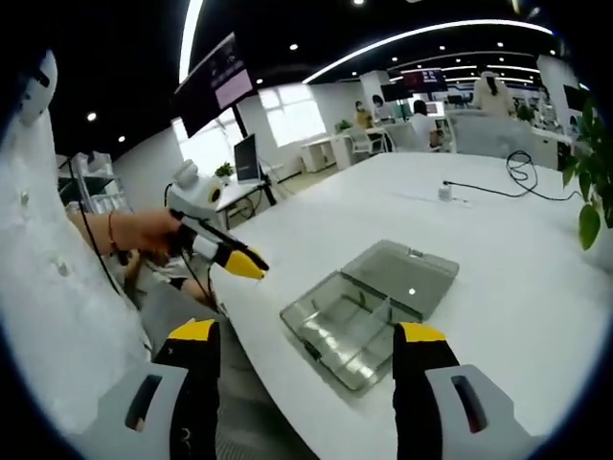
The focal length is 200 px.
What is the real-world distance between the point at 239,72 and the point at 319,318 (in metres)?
0.953

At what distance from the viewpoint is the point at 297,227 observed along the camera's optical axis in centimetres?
63.1

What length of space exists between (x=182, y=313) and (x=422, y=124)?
233.7cm

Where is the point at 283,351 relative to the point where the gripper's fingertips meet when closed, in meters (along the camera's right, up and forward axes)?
(-0.041, -0.115, 0.142)

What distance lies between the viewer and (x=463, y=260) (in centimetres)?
28.4

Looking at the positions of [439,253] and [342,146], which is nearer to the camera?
[439,253]

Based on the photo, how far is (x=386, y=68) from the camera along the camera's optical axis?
4.080 meters

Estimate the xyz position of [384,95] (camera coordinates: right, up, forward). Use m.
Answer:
(1.482, 2.664, 3.020)

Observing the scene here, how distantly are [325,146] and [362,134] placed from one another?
1615 mm

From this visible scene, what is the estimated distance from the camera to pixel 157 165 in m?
3.715

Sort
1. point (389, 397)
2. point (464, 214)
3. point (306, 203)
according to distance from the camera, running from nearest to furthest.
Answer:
point (389, 397) < point (464, 214) < point (306, 203)

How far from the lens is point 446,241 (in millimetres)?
342

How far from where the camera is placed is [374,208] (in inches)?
22.57

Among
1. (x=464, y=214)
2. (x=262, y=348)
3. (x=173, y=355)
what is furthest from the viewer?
(x=464, y=214)

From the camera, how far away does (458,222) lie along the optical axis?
1.219ft

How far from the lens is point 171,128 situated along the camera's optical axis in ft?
11.961

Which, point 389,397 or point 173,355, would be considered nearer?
point 173,355

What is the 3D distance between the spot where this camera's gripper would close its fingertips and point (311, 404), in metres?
0.155

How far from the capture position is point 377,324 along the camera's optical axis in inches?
9.46

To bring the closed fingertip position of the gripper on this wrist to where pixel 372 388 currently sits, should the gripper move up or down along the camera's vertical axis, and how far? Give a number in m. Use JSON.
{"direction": "down", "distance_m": 0.119}

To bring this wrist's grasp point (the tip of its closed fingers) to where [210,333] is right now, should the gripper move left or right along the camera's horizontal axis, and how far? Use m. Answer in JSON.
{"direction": "left", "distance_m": 0.073}

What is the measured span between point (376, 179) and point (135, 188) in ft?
17.494

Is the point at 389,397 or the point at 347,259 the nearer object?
the point at 389,397

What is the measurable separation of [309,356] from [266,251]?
35.6cm

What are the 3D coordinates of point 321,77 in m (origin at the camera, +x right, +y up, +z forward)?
(0.412, 4.629, 4.660)

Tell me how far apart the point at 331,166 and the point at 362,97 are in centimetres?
322.2

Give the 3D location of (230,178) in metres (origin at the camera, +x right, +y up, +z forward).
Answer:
(-1.282, 0.921, 3.119)
